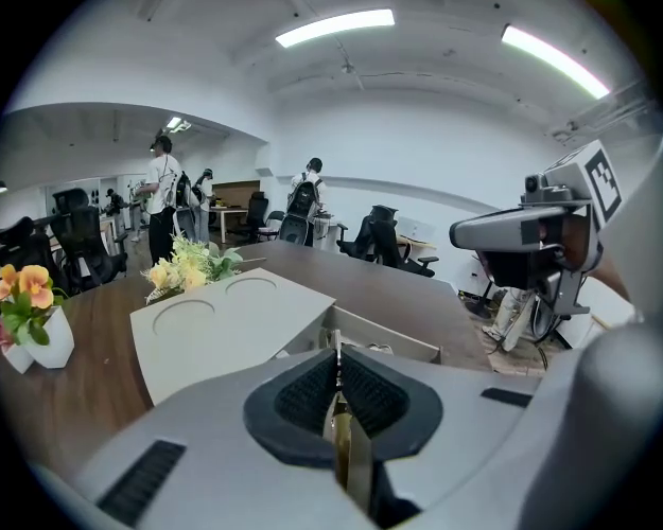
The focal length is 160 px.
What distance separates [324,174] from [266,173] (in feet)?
4.033

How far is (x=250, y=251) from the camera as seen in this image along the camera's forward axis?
55.3 cm

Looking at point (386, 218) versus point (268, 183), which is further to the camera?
point (268, 183)

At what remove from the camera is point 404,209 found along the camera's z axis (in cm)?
215.8

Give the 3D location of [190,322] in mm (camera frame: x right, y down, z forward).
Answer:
(-164, 67, 144)

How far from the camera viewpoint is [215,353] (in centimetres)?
12.0

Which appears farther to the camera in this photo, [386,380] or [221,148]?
[221,148]

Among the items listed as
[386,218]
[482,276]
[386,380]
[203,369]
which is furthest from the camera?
[482,276]

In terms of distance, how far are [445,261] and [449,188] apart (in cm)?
105.2

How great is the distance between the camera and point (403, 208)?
2.163 m

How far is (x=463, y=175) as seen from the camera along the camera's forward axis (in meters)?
1.648

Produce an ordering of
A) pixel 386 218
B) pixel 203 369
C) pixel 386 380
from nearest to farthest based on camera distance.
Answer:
pixel 386 380, pixel 203 369, pixel 386 218

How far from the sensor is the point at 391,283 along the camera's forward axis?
457 millimetres

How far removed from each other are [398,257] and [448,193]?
140.5 centimetres

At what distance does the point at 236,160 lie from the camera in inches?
117.14

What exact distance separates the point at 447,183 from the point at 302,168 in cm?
228.5

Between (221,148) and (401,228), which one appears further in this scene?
(221,148)

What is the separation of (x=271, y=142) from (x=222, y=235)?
2.120 meters

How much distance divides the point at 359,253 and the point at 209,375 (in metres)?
2.034

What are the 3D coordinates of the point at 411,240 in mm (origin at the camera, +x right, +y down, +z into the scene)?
(953, -300, 1785)

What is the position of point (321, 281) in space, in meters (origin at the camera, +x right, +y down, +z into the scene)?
(-0.025, 0.043, 0.414)

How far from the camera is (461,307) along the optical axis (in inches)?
13.76

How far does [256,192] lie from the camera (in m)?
2.865
